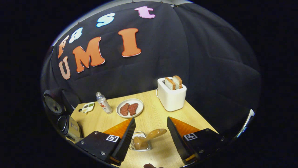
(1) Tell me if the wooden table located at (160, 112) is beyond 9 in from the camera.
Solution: Yes.
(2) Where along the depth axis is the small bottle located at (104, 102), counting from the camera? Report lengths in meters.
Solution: It's roughly 0.405 m from the lens.
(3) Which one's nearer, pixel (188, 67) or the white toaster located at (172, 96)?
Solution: Closer: the white toaster located at (172, 96)
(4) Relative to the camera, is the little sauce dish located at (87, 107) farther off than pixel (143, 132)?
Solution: Yes.
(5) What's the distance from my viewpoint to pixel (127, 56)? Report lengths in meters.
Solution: Somewhere near 0.532 m.
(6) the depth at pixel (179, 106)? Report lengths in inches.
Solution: About 15.2 in.
